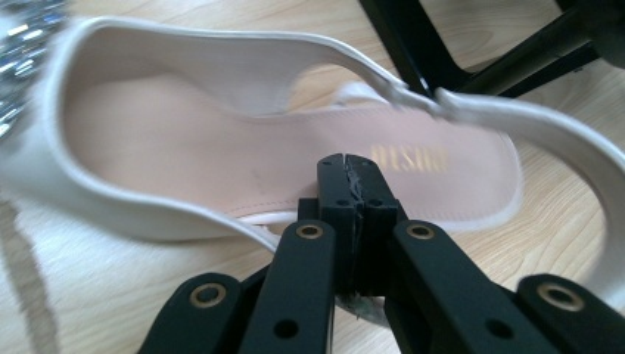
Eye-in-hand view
Query: Roughly how much farther back than point (372, 291) is the shoe at (223, 133) in meters?
Result: about 0.070 metres
Query: camera to point (414, 39) distance pls
Answer in meters.
Result: about 0.209 metres
Query: what depth is point (355, 188) at
Answer in meters.
Result: about 0.094 metres
